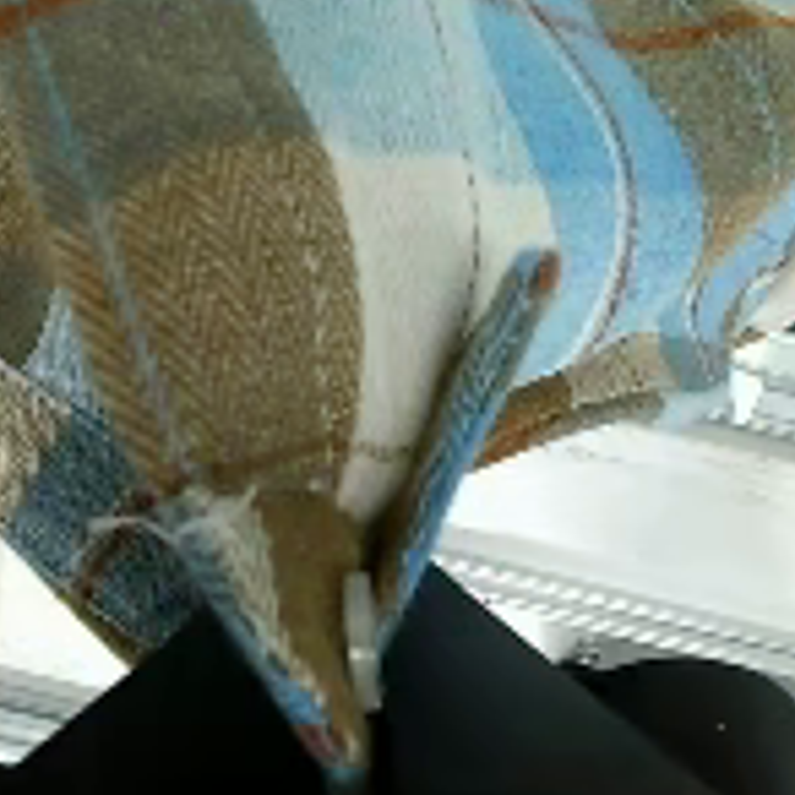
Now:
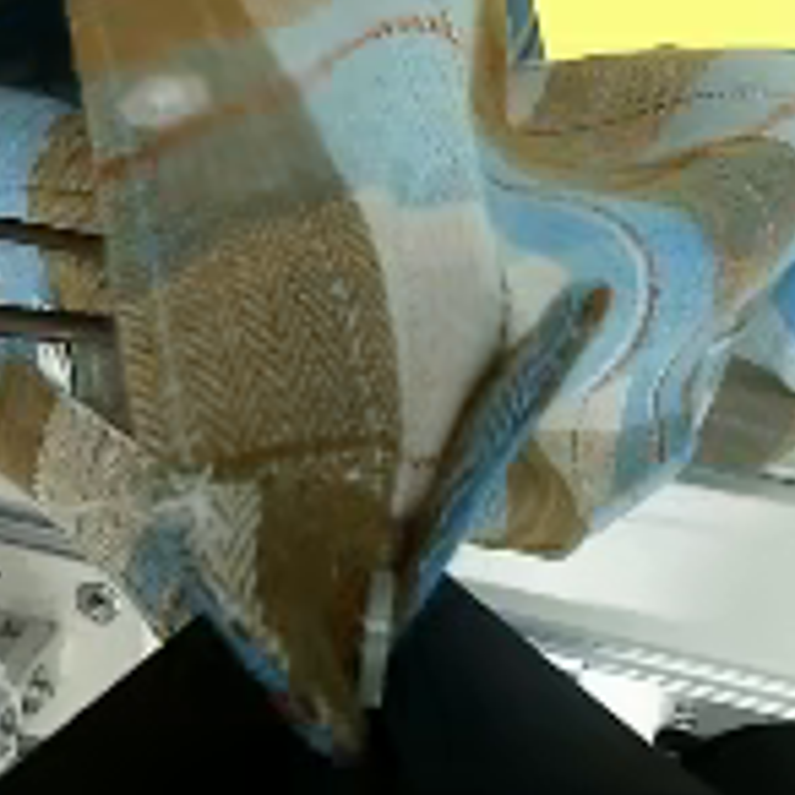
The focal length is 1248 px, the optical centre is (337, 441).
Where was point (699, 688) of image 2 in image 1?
[602, 622]
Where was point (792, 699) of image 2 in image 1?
[691, 633]
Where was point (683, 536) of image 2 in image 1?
[603, 472]
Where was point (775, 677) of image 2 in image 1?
[678, 611]
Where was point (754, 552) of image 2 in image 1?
[673, 491]
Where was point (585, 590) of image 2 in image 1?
[494, 523]
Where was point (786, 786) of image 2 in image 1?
[690, 726]
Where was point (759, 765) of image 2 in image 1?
[661, 702]
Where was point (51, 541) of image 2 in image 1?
out of view
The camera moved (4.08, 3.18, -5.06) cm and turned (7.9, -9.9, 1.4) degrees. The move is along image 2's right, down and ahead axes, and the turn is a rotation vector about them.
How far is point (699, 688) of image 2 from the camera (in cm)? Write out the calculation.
Same point in image 1: (602, 622)
Lens distortion: small
With the camera's turn undone = (602, 622) rotated by (-7.9, 9.9, -1.4) degrees = (858, 808)
Shift in x = 858 − 699 = 159 px
Pixels from centre = 858 − 337 = 521 px
Depth = (focal length × move right − pixels from centre × move ahead) / shift = (1248 × 4.08 − 521 × (-5.06)) / 159 = (5091.84 − (-2636.26)) / 159 = 7728.1 / 159 = 48.6 cm
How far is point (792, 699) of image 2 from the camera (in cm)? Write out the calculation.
Same point in image 1: (691, 633)
Lens distortion: small
With the camera's turn undone = (691, 633) rotated by (-7.9, 9.9, -1.4) degrees = (963, 822)
Shift in x = 963 − 792 = 171 px
Pixels from centre = 963 − 337 = 626 px
Depth = (focal length × move right − pixels from centre × move ahead) / shift = (1248 × 4.08 − 626 × (-5.06)) / 171 = (5091.84 − (-3167.56)) / 171 = 8259.4 / 171 = 48.3 cm
